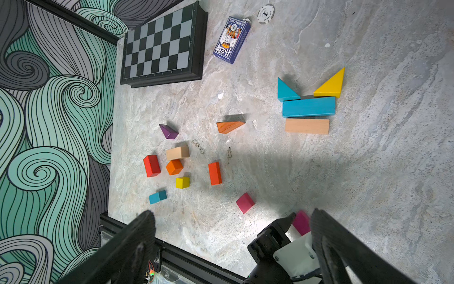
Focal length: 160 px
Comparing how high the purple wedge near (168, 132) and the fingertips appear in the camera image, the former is higher.
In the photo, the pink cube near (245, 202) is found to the right of the gripper.
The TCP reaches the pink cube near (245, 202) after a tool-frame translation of 0.030 m to the right, 0.179 m down and 0.191 m forward.
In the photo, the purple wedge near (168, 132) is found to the left of the gripper.
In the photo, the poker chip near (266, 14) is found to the right of the gripper.
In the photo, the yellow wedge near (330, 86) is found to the right of the gripper.
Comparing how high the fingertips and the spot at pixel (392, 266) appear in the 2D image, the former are higher.
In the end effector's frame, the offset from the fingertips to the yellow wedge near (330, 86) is 0.172 m to the right, 0.041 m up and 0.228 m forward.
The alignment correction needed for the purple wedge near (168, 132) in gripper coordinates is 0.180 m to the left and 0.095 m down.
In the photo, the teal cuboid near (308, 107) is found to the right of the gripper.
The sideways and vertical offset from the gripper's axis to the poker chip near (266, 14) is 0.077 m to the right and 0.165 m up.
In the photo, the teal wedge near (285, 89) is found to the right of the gripper.
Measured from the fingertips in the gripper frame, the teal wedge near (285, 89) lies 0.103 m to the right, 0.033 m up and 0.252 m forward.
